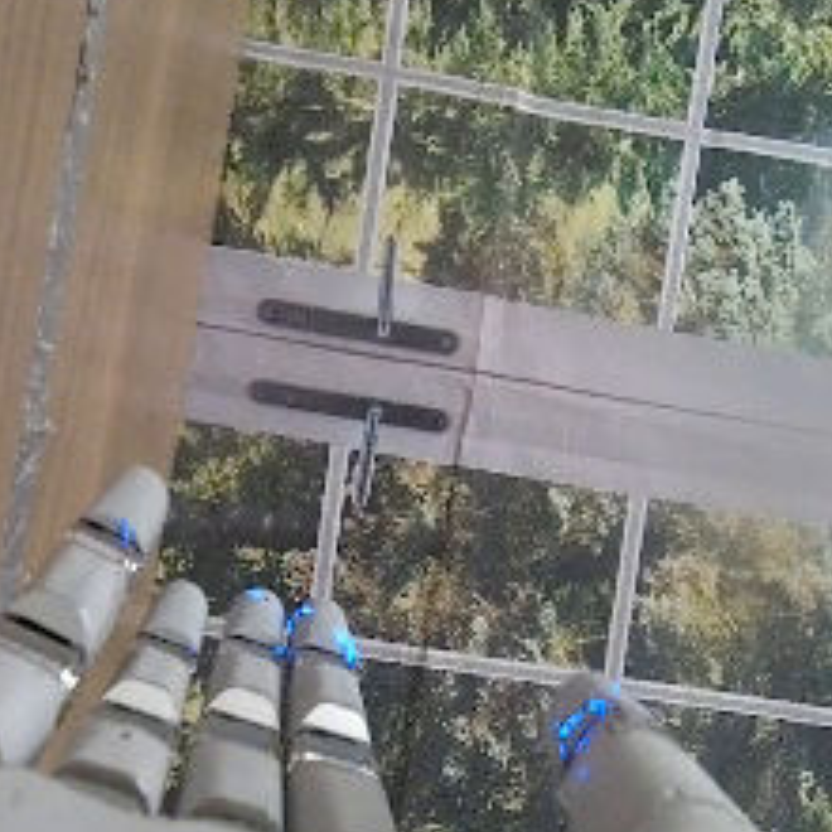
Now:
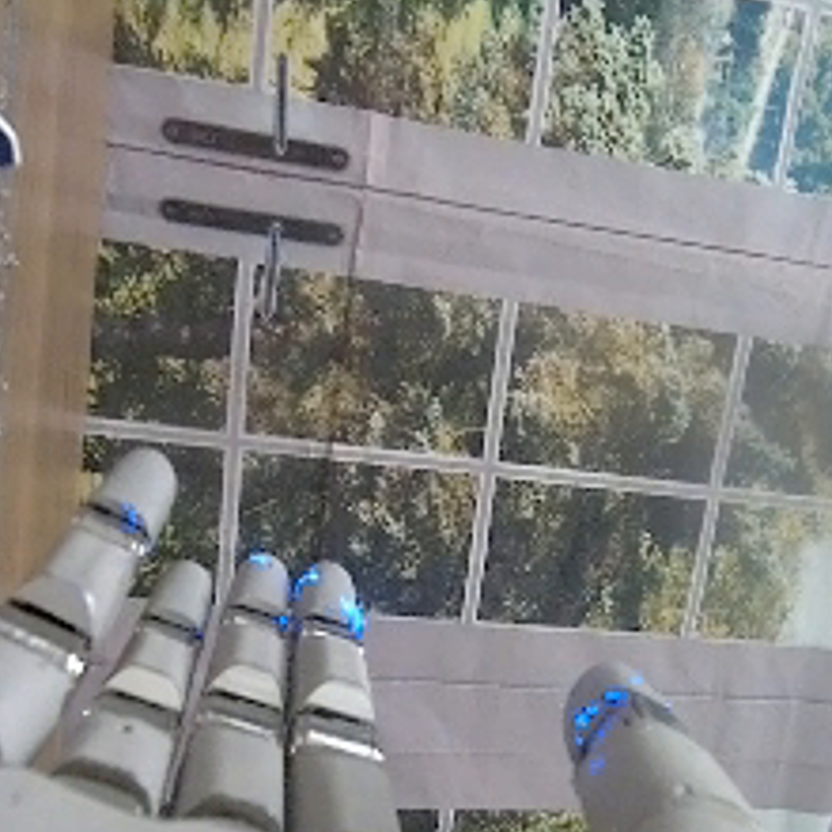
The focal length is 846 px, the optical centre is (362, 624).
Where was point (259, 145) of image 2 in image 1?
[360, 327]
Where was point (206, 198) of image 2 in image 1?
[300, 380]
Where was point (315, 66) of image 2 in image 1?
[426, 249]
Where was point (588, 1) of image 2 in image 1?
[726, 187]
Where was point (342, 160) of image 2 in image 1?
[451, 344]
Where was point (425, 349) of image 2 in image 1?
[538, 546]
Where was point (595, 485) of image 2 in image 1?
[741, 710]
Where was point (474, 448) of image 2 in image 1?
[594, 660]
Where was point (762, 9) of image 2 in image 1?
out of view
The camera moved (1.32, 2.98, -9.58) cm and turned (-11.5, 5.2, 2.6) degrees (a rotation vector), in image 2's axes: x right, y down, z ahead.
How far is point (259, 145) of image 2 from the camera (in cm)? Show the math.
Same point in image 1: (360, 327)
Lens distortion: small, but non-square pixels can throw off triangulation
Estimated depth ≈ 57.7 cm
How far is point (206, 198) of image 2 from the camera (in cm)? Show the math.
Same point in image 1: (300, 380)
Lens distortion: small, but non-square pixels can throw off triangulation
Estimated depth ≈ 57.8 cm
